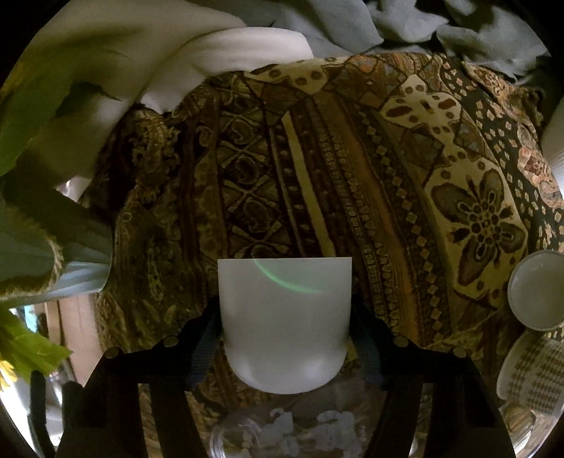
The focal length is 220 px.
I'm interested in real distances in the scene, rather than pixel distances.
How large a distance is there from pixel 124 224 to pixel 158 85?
5.95 inches

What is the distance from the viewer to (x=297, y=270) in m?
0.082

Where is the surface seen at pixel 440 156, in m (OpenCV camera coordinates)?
(0.125, -0.068, 0.131)

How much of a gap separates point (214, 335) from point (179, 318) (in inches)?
3.53

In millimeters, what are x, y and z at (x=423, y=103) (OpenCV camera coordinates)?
(127, -127, 138)

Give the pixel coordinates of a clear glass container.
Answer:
[282,433]

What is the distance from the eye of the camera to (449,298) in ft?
0.382

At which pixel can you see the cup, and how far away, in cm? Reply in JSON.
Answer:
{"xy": [284, 323], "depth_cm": 8.2}

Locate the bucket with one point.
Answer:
[81, 267]

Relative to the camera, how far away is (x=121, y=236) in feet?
0.623

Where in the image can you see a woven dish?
(529, 380)

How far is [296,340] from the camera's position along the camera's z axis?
83mm

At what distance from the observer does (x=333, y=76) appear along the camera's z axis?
136 millimetres

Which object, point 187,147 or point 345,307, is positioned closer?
point 345,307

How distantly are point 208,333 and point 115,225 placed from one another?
20.7 centimetres

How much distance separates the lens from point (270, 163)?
0.160m

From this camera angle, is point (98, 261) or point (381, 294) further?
point (98, 261)

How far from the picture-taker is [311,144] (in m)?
0.155

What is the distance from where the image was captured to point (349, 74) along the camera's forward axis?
0.134 meters

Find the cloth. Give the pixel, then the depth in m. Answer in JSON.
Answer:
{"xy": [352, 175], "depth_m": 0.145}

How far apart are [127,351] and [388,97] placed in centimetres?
36.7

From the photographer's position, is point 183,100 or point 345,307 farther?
point 183,100
